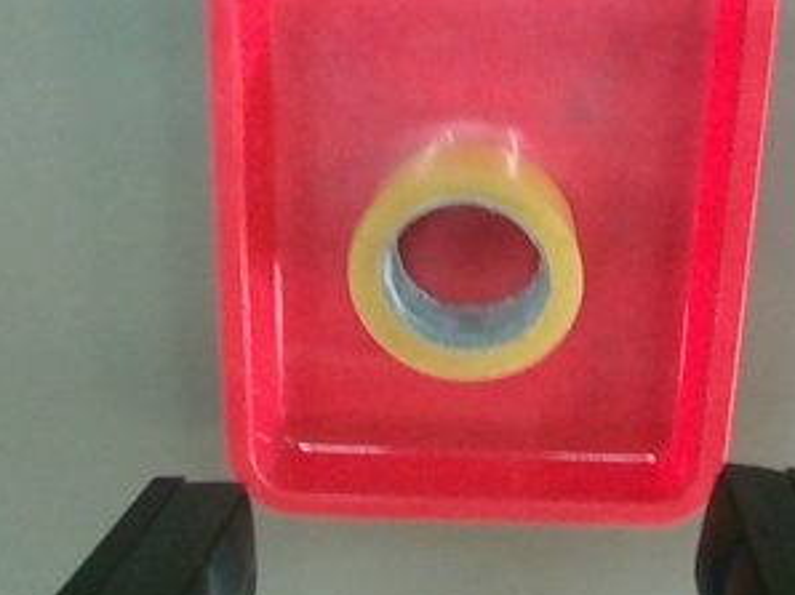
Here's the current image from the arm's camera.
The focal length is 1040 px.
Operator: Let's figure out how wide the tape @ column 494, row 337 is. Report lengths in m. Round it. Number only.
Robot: 0.11
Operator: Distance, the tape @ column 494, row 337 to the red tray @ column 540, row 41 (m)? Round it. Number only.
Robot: 0.15
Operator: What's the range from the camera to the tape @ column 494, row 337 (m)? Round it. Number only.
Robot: 0.52
